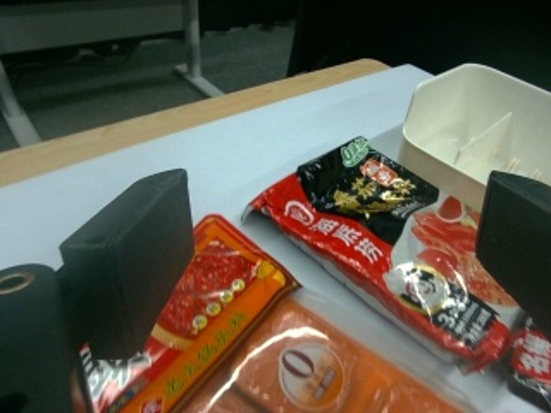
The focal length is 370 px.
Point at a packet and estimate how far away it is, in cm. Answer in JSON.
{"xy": [386, 231], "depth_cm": 27.8}
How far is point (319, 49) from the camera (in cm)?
147.7
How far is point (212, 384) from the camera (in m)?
0.190
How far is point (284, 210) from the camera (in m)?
0.285
